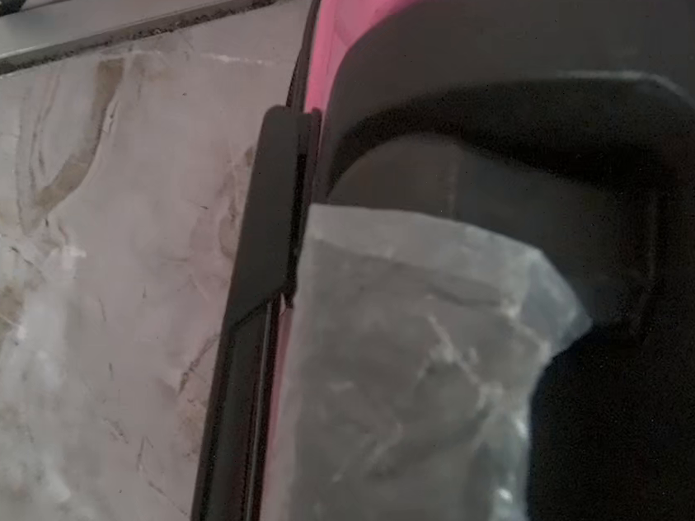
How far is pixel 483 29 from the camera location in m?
0.085

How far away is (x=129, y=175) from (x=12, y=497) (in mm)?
153

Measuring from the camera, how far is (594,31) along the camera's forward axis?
0.082 meters

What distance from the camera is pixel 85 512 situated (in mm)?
243

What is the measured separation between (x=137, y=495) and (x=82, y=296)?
9.3cm

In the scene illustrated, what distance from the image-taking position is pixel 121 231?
0.266 m

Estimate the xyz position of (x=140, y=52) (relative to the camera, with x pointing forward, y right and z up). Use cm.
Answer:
(28.4, -11.1, 10.2)

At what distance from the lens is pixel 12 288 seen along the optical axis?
250 mm

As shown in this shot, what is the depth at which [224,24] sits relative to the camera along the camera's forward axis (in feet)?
0.978

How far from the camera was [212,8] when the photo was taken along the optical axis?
29.9 centimetres

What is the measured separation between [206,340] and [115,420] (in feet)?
0.182

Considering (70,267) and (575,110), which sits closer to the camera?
(575,110)

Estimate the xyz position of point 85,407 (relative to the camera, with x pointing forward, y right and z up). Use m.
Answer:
(0.250, -0.126, -0.066)

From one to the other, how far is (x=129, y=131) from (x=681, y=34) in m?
0.253

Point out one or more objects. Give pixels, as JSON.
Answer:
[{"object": "handle", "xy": [253, 293]}]

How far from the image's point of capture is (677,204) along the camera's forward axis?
83 millimetres
